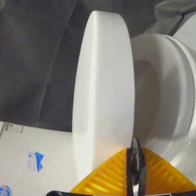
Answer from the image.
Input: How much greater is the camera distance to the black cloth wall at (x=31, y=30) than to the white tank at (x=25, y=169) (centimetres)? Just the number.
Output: 39.3
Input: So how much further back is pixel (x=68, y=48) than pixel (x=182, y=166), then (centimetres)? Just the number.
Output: 75.7
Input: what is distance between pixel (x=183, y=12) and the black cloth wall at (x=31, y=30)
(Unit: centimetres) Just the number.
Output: 91.4
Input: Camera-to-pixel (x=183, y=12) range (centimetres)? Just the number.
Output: 76.1
